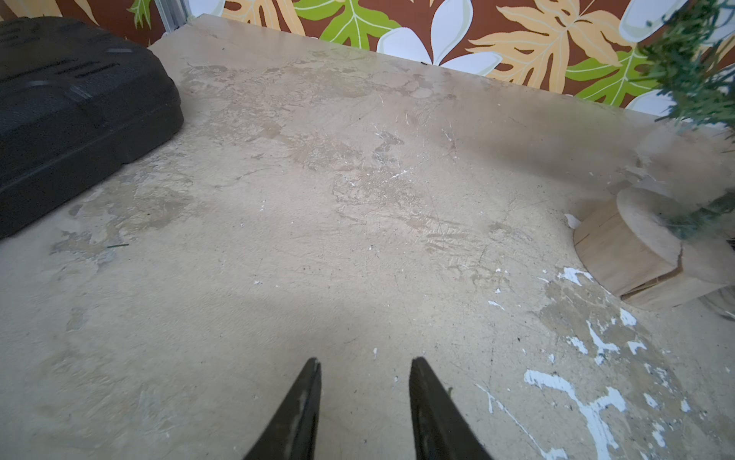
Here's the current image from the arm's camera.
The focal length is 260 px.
**Check which of the spot at pixel <215, 86> and the spot at pixel <67, 273> is farther from the camera. Answer in JSON.**
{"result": "spot at pixel <215, 86>"}

**Is the spot at pixel <85, 392> set back farther from the camera than the spot at pixel <484, 17>? Answer in JSON.**
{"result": false}

**How far does the camera sit from the spot at pixel <273, 221> in mm? Answer in JSON.**
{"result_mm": 222}

